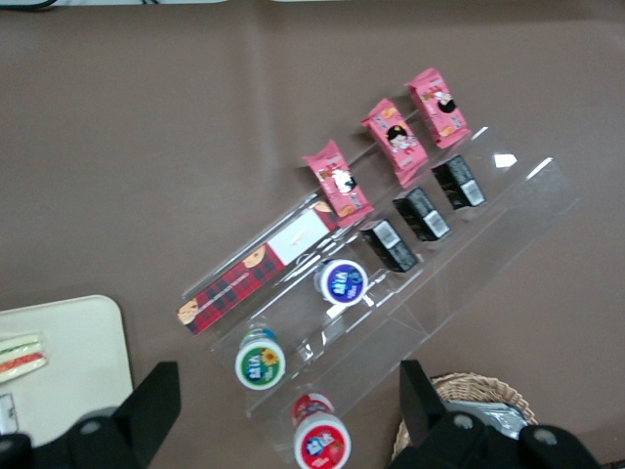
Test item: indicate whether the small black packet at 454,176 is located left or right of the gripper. Right.
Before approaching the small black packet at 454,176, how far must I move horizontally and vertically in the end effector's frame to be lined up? Right: 19.0 centimeters and up: 8.6 centimeters.
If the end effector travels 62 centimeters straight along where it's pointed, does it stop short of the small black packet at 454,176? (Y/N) N.
